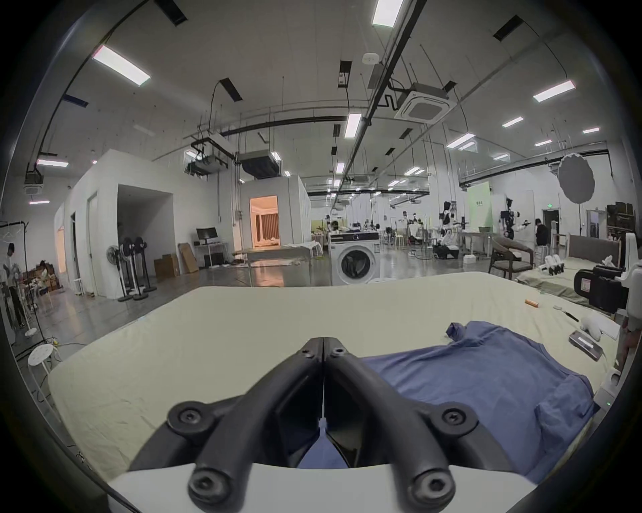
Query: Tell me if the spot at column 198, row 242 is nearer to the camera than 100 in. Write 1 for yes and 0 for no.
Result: 0
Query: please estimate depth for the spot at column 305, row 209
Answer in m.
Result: I'd estimate 7.824 m.
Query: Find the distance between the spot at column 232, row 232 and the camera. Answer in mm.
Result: Around 6307 mm.
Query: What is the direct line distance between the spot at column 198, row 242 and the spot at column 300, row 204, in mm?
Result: Looks like 3907 mm.
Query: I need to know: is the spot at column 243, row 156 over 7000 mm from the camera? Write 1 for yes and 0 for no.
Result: 0
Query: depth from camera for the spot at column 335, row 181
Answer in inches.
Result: 340.0 in.
